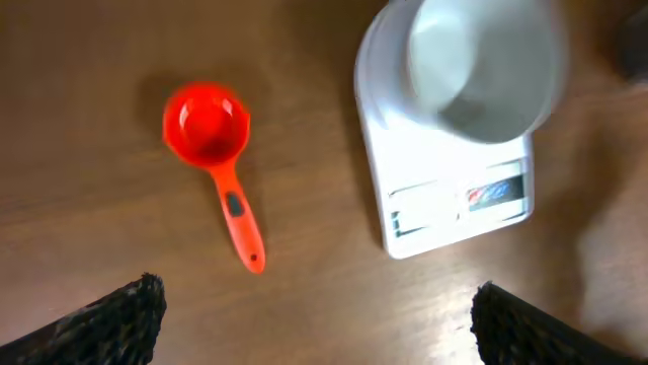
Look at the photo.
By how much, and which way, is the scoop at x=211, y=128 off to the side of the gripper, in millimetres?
My estimate is 89 millimetres left.

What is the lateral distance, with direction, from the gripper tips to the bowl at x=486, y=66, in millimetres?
My estimate is 136 millimetres right.

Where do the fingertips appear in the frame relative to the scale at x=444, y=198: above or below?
In the frame, the fingertips are below the scale at x=444, y=198.

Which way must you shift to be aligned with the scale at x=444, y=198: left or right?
Right for the scale at x=444, y=198.

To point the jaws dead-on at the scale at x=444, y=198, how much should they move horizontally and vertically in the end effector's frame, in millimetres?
Move 109 millimetres right and 71 millimetres down.

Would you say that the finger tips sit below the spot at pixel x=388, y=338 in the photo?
No.

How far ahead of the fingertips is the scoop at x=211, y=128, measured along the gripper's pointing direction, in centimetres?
It's 18 centimetres.

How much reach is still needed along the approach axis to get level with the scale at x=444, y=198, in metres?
Around 0.19 metres forward.

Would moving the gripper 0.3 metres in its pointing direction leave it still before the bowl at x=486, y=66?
no

